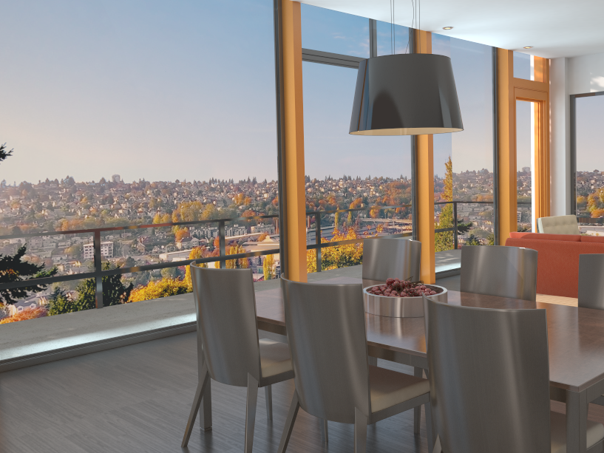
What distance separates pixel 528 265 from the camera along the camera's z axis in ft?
11.7

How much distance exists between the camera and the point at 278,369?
3.25 metres

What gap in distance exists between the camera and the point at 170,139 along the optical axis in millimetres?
5842

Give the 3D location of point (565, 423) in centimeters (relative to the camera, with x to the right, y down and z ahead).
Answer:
(95, 71, 237)

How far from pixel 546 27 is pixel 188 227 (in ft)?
16.7

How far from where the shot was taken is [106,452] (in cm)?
343

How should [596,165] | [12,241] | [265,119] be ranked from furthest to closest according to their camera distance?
[596,165]
[265,119]
[12,241]

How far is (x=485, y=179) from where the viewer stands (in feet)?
30.7

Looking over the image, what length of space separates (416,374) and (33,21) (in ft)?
12.6

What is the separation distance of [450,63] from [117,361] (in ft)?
11.3

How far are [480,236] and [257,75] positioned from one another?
446 centimetres

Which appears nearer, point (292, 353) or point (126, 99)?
point (292, 353)

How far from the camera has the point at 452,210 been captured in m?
8.83

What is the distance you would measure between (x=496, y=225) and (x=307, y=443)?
22.5ft

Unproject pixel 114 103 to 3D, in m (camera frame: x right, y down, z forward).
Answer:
(-1.56, -1.03, 5.47)

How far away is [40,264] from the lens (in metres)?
5.12

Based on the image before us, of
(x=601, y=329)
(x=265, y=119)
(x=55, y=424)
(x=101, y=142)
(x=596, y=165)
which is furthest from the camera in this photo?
(x=596, y=165)

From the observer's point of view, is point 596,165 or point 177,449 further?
point 596,165

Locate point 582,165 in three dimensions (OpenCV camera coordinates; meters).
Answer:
(4.40, -0.96, 10.15)

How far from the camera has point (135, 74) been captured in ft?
18.3

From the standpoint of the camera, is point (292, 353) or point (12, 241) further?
point (12, 241)

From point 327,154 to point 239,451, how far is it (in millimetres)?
4289

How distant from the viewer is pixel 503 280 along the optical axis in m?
3.72
